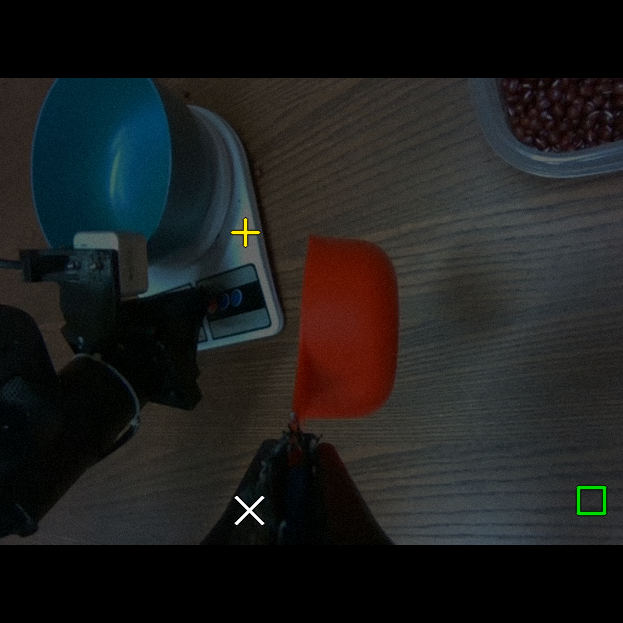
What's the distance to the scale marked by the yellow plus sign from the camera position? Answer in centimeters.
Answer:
roughly 34.9 centimetres
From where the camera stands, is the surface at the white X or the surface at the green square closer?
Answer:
the surface at the white X
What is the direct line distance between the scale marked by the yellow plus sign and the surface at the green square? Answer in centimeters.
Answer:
roughly 30.8 centimetres
